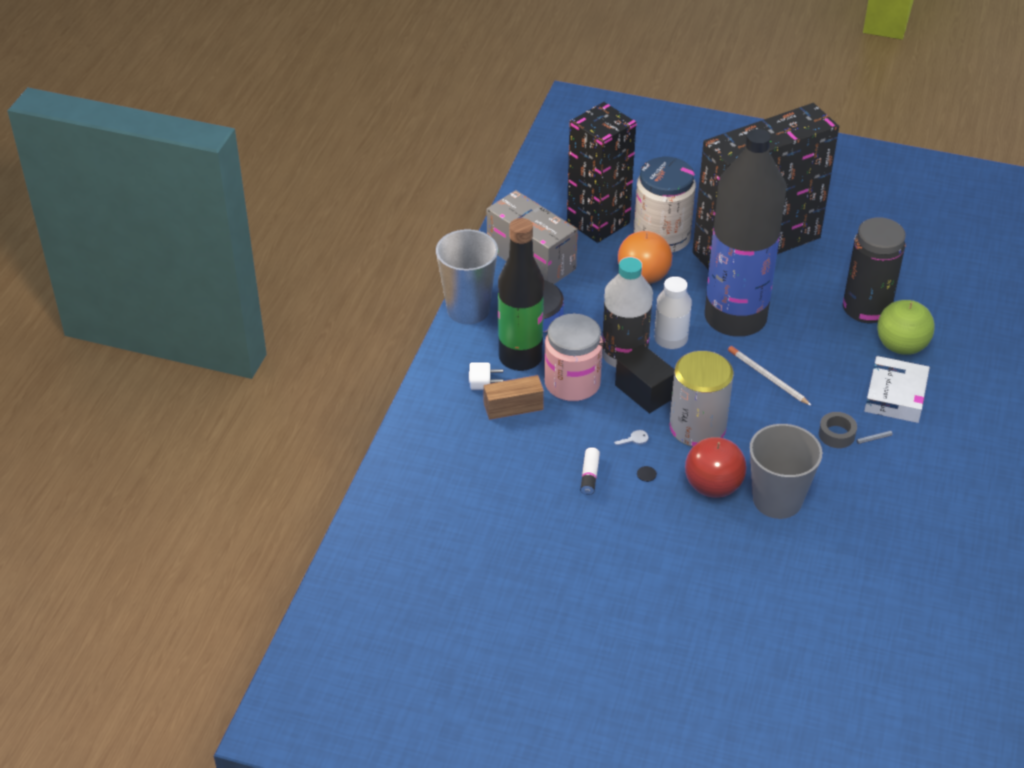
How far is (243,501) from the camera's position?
332.6 centimetres

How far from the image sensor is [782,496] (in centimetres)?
210.7

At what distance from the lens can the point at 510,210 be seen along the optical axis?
2450mm

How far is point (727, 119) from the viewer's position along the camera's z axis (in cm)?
272.8

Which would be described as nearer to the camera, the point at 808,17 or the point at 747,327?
the point at 747,327

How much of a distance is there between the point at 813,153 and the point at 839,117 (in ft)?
6.13

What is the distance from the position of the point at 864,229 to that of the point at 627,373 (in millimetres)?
379

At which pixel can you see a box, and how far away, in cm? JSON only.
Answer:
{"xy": [600, 171], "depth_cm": 242.2}

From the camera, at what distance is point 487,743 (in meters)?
1.92

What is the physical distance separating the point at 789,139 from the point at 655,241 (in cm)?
23.1

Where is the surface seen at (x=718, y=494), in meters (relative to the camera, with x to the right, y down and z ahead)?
(0.257, 0.137, 2.142)

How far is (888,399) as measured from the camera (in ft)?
7.40

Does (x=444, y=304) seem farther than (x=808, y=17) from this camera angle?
No

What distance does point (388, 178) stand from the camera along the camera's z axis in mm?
4025

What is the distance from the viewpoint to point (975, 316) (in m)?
2.41

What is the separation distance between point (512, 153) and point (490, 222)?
1657 millimetres

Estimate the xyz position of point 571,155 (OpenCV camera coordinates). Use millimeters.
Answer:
(85, -326, 2456)

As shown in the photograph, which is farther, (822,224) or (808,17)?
(808,17)
